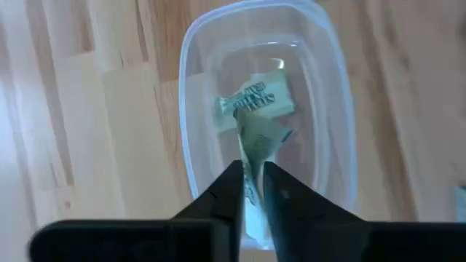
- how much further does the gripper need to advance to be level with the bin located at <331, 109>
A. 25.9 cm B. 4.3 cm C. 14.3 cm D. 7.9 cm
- D.
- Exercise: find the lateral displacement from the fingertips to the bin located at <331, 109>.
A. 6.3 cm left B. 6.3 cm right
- B.
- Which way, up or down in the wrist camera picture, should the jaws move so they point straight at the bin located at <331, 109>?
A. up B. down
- A.
